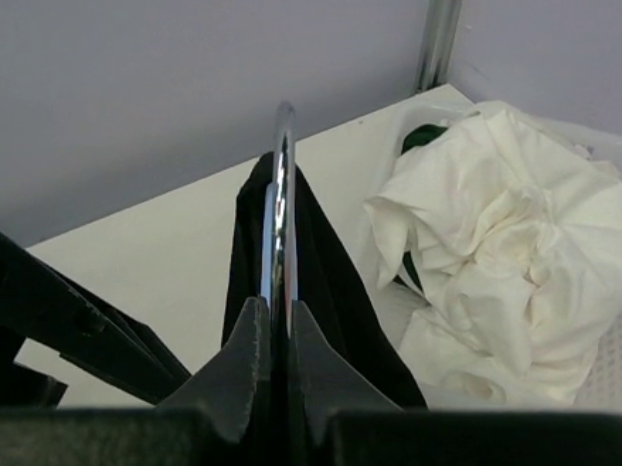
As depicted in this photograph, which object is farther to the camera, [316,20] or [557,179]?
[316,20]

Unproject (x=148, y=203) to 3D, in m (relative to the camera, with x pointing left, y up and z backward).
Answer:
(0.196, 0.036, -0.658)

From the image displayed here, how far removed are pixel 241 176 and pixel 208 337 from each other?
22.8 centimetres

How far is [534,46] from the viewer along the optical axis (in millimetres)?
664

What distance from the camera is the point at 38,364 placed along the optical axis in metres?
0.521

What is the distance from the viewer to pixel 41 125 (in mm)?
574

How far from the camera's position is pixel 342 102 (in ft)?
2.600

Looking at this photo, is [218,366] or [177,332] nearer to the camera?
[218,366]

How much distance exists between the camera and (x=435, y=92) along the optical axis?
2.621 feet

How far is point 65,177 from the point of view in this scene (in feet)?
2.086

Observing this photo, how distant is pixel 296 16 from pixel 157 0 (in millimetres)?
170

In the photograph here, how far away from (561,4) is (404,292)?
357mm

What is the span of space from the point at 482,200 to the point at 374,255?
111 mm

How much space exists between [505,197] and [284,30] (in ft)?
1.064

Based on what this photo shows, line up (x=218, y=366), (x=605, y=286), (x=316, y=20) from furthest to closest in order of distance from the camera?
(x=316, y=20)
(x=605, y=286)
(x=218, y=366)

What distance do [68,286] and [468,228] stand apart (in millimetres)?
404

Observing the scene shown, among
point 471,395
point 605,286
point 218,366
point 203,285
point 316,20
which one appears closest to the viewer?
point 218,366

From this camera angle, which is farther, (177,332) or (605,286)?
(177,332)

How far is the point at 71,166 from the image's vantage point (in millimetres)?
629

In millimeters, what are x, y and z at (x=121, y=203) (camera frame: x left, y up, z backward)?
(246, 38, -708)

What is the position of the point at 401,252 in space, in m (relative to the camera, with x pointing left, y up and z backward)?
(-0.084, -0.019, -0.524)

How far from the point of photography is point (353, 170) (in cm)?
69.8

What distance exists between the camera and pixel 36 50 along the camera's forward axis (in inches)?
20.34
